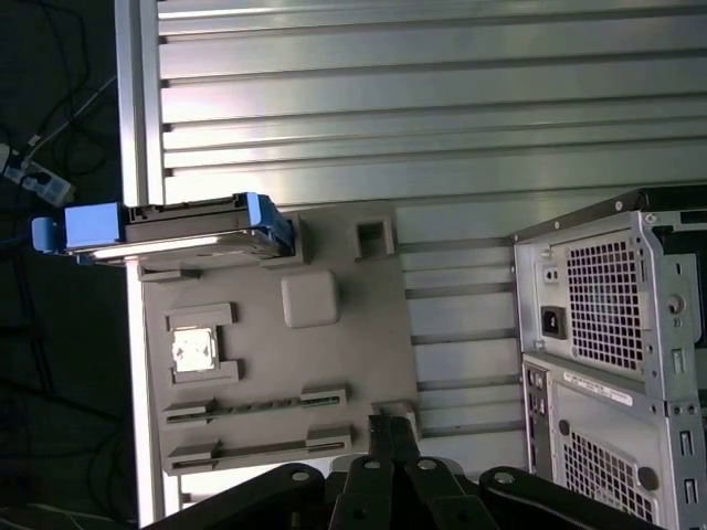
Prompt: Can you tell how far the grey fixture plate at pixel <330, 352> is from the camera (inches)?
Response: 14.4 inches

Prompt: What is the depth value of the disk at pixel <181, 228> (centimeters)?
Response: 22.1 centimeters

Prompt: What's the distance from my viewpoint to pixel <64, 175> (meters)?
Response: 1.175 meters

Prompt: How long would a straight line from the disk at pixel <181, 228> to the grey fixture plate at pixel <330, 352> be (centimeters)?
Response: 18.3 centimeters

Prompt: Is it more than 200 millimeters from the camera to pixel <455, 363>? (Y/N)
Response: Y

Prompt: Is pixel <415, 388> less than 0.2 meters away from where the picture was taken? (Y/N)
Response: N

